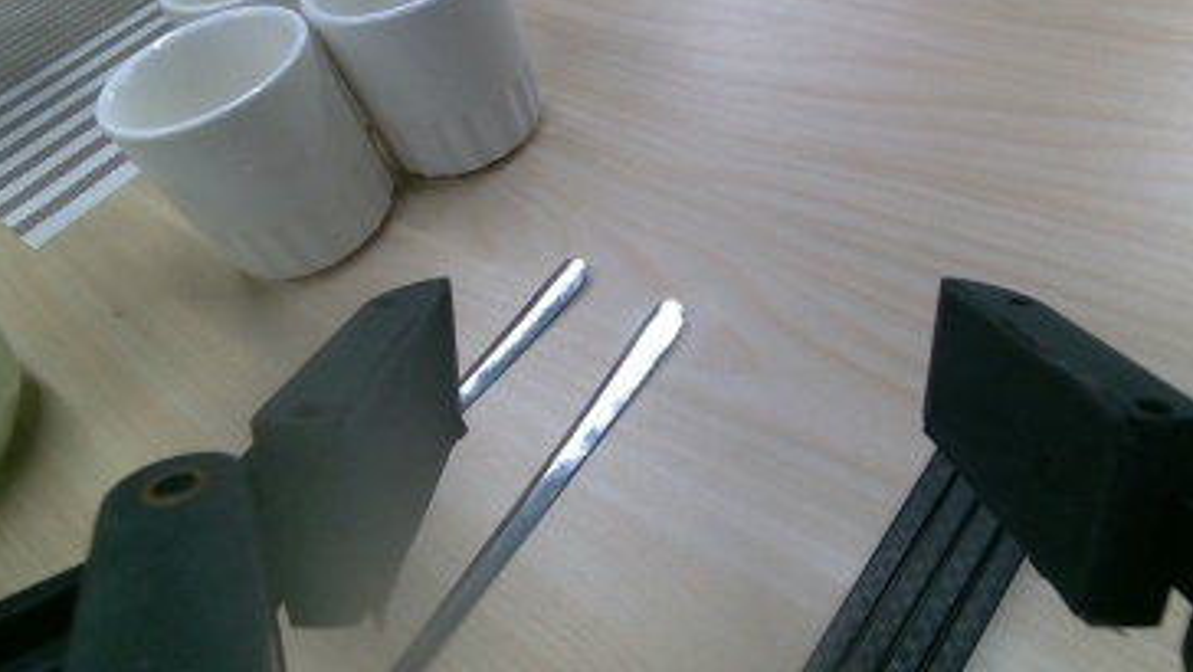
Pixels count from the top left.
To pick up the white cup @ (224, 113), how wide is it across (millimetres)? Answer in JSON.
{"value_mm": 56}
